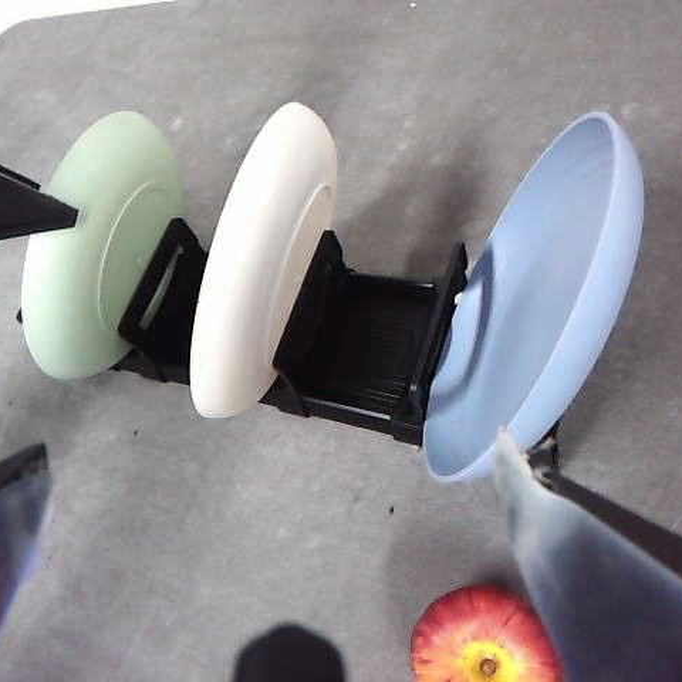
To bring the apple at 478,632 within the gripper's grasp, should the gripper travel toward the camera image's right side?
yes
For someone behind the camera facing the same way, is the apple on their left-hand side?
no
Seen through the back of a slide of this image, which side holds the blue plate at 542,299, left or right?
left
